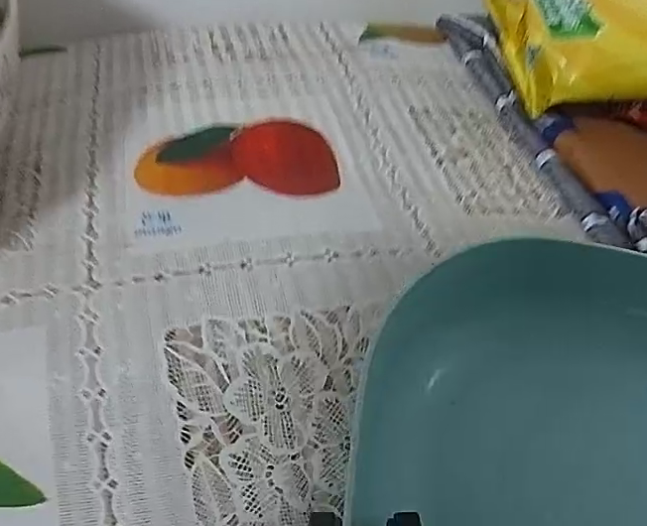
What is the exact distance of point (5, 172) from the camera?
0.230m

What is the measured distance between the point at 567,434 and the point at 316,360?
0.082 meters

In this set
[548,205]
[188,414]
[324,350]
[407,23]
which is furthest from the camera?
[407,23]

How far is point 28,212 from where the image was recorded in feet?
0.709

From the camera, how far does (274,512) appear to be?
160 millimetres

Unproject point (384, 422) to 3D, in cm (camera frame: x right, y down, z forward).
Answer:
(1.3, 3.5, 13.2)

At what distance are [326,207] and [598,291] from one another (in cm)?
11.3

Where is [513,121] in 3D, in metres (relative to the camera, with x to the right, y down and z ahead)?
(0.094, -0.074, 0.295)

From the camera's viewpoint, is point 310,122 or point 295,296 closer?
point 295,296

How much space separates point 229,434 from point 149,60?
0.207 m

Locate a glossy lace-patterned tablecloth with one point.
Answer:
(222, 302)

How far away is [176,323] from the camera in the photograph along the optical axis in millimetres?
192

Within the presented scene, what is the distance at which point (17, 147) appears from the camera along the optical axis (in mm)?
240

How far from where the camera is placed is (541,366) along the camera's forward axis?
0.151 m

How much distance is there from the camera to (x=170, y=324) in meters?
0.191

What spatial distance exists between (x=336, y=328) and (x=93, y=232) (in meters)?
0.095

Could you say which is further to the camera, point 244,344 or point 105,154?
point 105,154

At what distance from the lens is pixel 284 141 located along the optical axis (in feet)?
0.858
